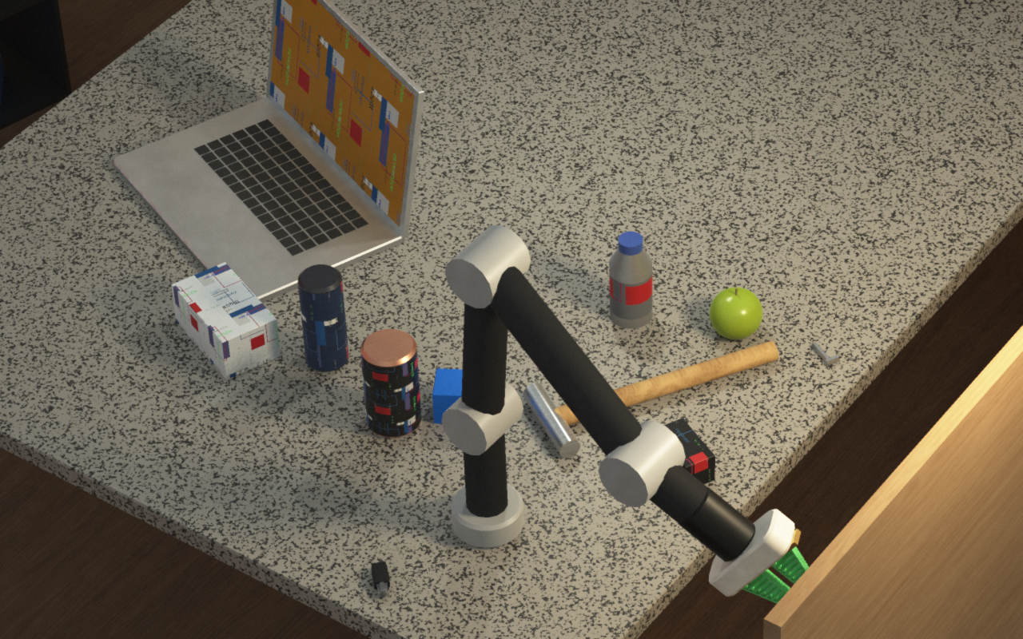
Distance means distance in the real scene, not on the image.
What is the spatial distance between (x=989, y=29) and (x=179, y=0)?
1.69 metres

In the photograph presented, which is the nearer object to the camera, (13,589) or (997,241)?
(997,241)

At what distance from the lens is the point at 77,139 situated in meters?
4.35

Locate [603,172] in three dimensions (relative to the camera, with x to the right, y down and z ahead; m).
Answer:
(0.119, -0.191, 4.260)

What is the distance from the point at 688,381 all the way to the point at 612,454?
1.766 ft

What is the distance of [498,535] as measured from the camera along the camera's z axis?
3.74 meters

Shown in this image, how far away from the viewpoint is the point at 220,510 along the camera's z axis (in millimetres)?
3814

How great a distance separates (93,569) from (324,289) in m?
0.88

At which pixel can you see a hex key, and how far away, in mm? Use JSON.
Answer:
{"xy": [824, 355], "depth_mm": 3970}

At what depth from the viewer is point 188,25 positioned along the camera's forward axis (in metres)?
4.53

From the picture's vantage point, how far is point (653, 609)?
3685mm

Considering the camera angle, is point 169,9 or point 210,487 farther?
point 169,9

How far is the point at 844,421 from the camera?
478.5 centimetres

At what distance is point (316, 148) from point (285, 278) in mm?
261

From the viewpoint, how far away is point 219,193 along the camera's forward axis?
4233 millimetres

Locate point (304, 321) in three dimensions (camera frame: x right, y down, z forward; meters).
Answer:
(-0.249, 0.002, 3.941)

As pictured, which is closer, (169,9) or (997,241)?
(997,241)

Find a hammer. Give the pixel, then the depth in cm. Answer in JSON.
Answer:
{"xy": [643, 390], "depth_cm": 391.1}

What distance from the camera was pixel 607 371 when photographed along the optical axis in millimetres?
3973
